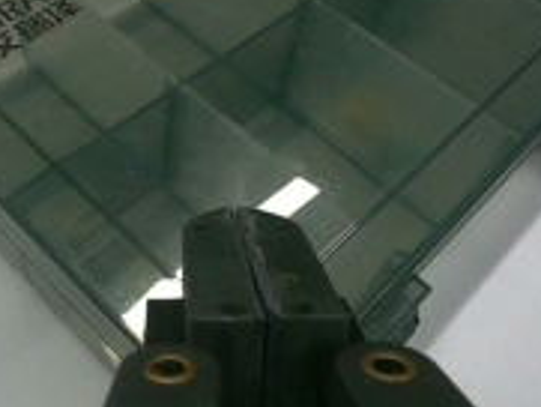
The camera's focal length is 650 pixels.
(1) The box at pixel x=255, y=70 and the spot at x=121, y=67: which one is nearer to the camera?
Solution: the spot at x=121, y=67
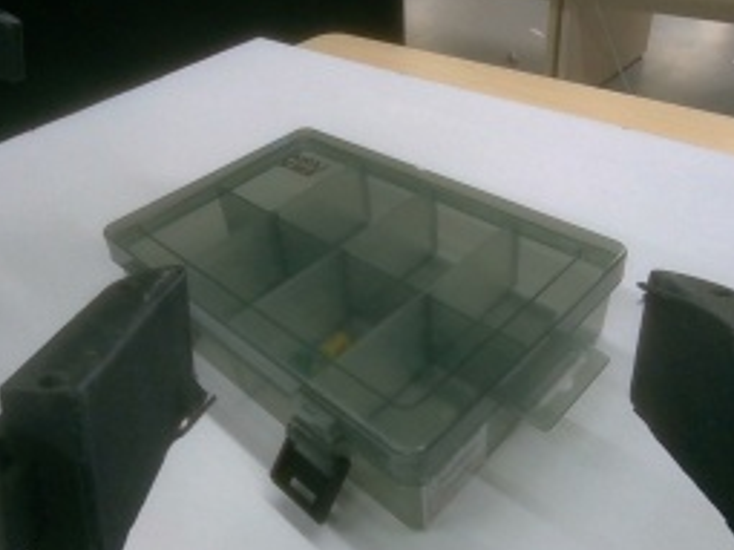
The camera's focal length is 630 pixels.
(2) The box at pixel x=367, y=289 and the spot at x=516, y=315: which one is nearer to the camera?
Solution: the spot at x=516, y=315
